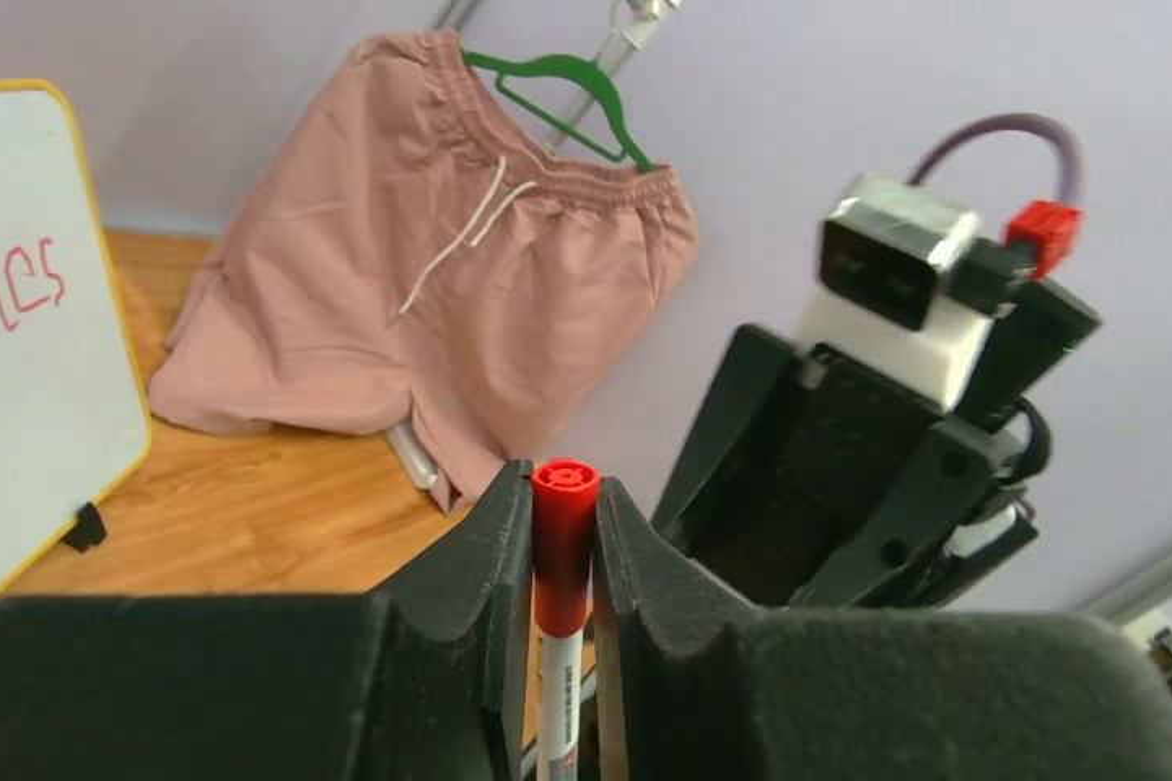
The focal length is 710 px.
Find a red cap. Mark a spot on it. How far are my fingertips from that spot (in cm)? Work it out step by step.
Where the fingertips would meet: pixel (564, 485), depth ≈ 14.9 cm
Red cap: pixel (562, 480), depth ≈ 13.0 cm
Ahead = object depth - fingertip depth = 13.0 - 14.9 = -1.9 cm
Right of the fingertips ≈ 0.0 cm
Down from the fingertips ≈ -0.3 cm
Straight-line distance = √(ahead² + right² + down²) = √((-1.9)² + 0.0² + (-0.3)²) = 1.9 cm
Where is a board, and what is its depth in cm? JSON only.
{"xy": [5, 405], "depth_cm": 41.7}
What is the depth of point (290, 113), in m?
0.865
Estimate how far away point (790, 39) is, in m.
0.775
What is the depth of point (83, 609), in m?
0.034
